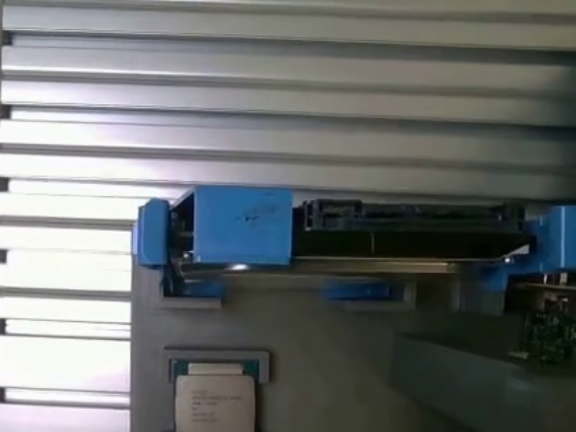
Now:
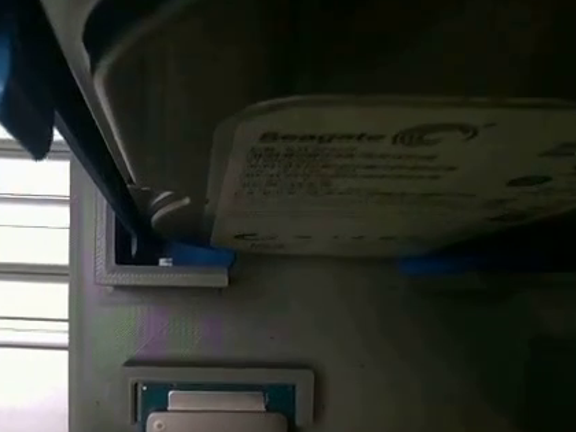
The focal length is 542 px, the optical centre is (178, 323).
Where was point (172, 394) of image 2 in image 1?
[190, 365]
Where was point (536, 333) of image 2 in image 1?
[396, 332]
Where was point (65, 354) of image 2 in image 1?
[128, 343]
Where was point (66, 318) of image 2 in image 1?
[129, 322]
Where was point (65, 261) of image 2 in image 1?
[128, 289]
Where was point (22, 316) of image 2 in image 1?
[103, 321]
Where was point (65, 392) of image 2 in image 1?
[127, 365]
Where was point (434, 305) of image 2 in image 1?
[338, 316]
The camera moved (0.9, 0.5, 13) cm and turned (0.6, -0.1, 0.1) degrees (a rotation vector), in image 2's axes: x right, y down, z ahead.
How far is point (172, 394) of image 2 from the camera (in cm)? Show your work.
In image 1: (190, 365)
Lens distortion: small
Without the rotation = (190, 365) rotated by (-0.6, 0.1, -0.1) degrees = (191, 371)
Parallax in y = 371 - 394 = -23 px
Pixels from centre = 371 - 323 = 48 px
Depth = (focal length * move down - pixels from centre * move ahead) / parallax = (542 * 0.5 - 48 * 13) / (-23) = (271 - 624) / (-23) = -353 / (-23) = 15.3 cm
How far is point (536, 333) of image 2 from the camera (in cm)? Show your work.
In image 1: (396, 332)
Lens distortion: small
Without the rotation = (396, 332) rotated by (-0.6, 0.1, -0.1) degrees = (397, 337)
Parallax in x = 397 - 536 = -139 px
Pixels from centre = 397 - 178 = 219 px
Depth = (focal length * move right - pixels from centre * move ahead) / parallax = (542 * 0.9 - 219 * 13) / (-139) = (487.8 - 2847) / (-139) = -2359.2 / (-139) = 17.0 cm
